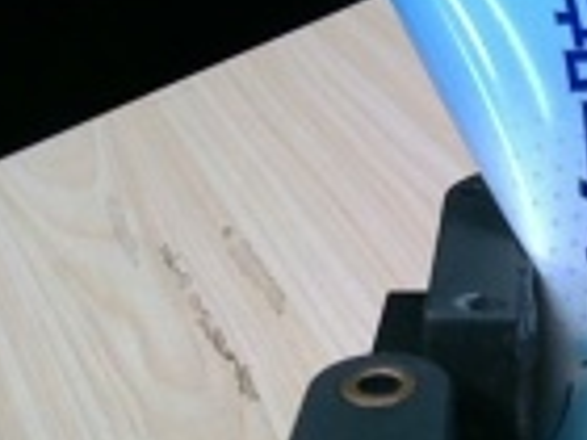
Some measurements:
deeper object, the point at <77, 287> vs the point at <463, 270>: the point at <77, 287>
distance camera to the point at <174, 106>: 44.6 centimeters
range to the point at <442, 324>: 7.4 centimeters
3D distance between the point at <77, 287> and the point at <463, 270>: 30.8 centimeters
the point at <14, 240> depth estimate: 40.5 centimeters
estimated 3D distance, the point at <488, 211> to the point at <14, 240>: 34.0 centimeters
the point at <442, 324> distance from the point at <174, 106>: 38.3 centimeters
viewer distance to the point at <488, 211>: 9.0 centimeters
